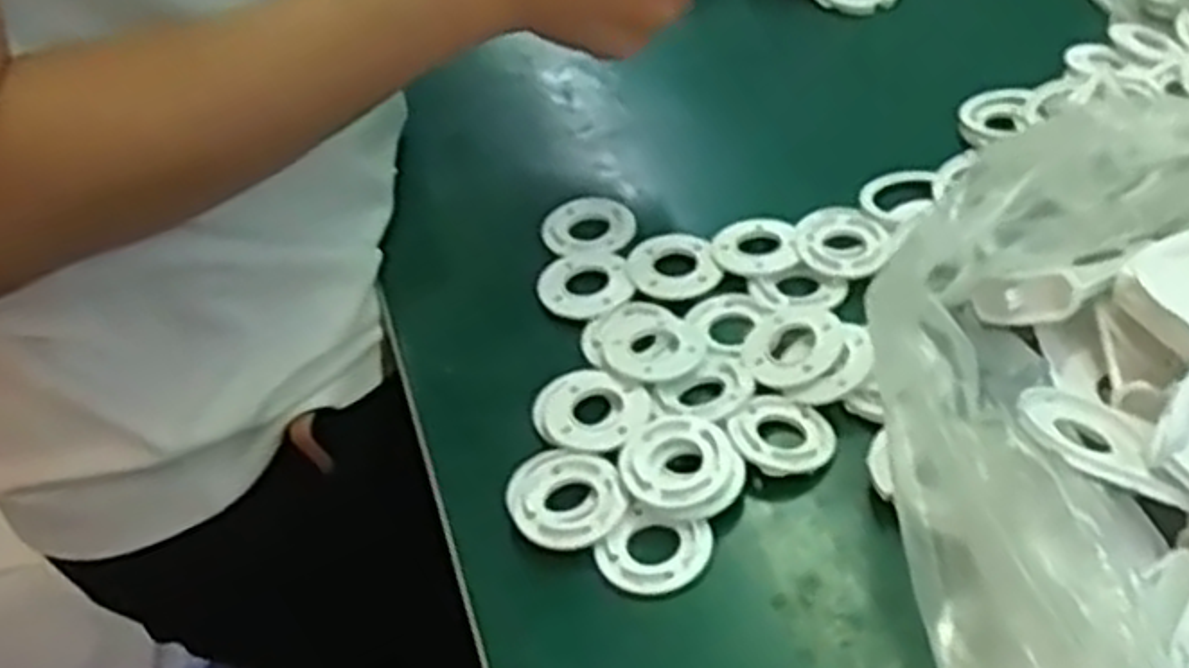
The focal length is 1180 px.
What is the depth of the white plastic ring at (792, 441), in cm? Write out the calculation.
Opposite edges: (728, 435), (836, 435)
Real span ~ 4.4 cm
Span in the image = 836 - 728 = 108 px
Depth = focal length * real span / span in the image = 1180 * 4.4 / 108 = 48.1 cm
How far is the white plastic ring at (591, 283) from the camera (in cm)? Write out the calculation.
Opposite edges: (536, 288), (635, 288)
Real span ~ 4.6 cm
Span in the image = 635 - 536 = 99 px
Depth = focal length * real span / span in the image = 1180 * 4.6 / 99 = 54.8 cm
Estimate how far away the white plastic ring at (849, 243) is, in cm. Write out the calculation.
Opposite edges: (795, 242), (893, 242)
Real span ~ 4.7 cm
Span in the image = 893 - 795 = 98 px
Depth = focal length * real span / span in the image = 1180 * 4.7 / 98 = 56.6 cm
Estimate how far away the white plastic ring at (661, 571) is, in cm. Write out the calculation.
Opposite edges: (592, 550), (713, 550)
Real span ~ 4.6 cm
Span in the image = 713 - 592 = 121 px
Depth = focal length * real span / span in the image = 1180 * 4.6 / 121 = 44.9 cm
